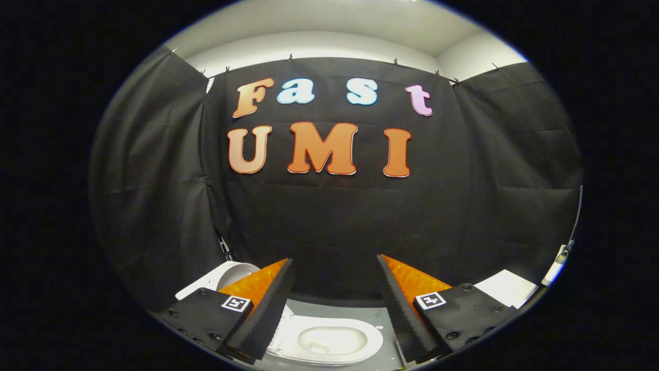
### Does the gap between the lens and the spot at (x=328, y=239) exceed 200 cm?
No.

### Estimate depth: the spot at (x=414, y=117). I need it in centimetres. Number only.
96

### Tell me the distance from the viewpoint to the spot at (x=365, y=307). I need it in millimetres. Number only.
1033

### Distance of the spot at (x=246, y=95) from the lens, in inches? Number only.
39

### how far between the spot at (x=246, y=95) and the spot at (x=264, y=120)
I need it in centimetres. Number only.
34

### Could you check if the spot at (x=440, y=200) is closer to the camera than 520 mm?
No.

